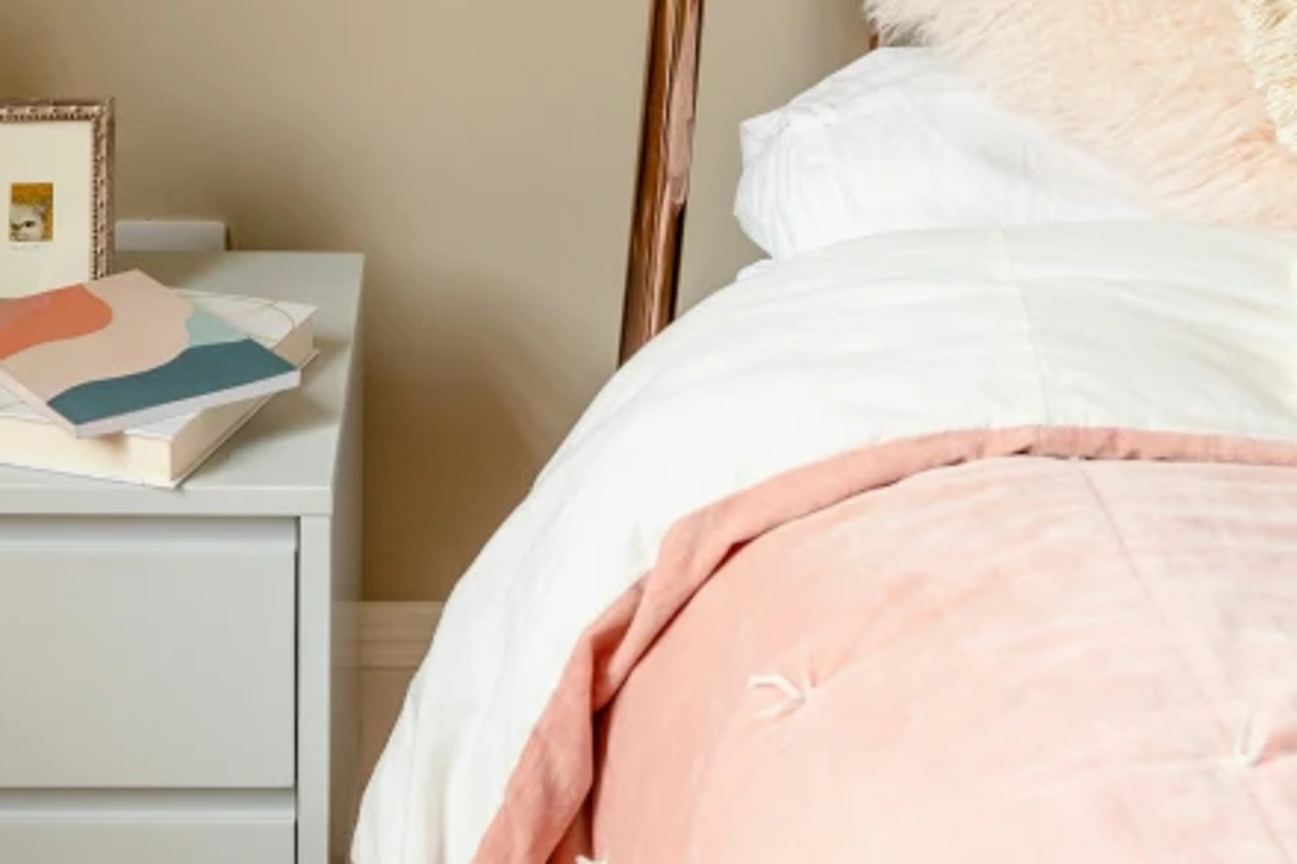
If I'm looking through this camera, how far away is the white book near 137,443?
That's 1.96 m.
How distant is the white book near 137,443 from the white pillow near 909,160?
They're about 0.50 m apart.
